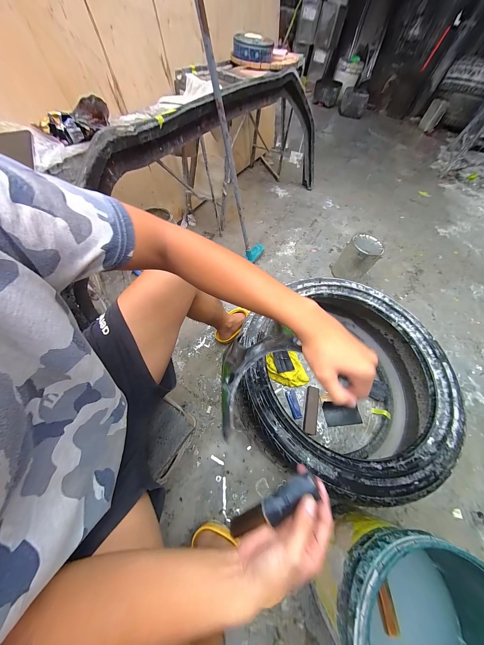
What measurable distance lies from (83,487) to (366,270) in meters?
1.215

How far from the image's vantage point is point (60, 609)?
20.4cm

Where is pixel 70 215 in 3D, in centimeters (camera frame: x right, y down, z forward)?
(-15.3, -9.6, 18.1)

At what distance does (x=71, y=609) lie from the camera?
20.5 centimetres

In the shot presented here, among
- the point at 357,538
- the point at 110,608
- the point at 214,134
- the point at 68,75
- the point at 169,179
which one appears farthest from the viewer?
the point at 169,179

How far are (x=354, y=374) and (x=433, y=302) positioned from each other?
126.8cm

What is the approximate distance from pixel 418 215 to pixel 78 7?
203.8cm

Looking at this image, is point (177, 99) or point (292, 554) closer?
point (292, 554)

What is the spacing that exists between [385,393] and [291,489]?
71.7 centimetres

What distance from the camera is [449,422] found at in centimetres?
54.1

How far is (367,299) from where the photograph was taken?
0.741 meters

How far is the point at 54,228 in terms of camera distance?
17.3cm

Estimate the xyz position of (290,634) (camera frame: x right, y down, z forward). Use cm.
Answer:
(11.9, 76.7, 49.9)

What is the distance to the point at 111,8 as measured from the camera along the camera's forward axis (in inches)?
24.89

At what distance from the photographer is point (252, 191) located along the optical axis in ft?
4.968

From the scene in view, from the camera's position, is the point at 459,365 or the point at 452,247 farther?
the point at 452,247

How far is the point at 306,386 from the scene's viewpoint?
0.807 meters

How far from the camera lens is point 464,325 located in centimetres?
102.0

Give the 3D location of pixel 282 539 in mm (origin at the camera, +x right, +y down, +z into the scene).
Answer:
(48, 258, 241)

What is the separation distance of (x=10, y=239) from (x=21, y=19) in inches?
33.87

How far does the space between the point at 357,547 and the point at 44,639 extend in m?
0.517

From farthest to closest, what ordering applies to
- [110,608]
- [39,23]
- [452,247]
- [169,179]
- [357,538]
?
1. [452,247]
2. [169,179]
3. [39,23]
4. [357,538]
5. [110,608]
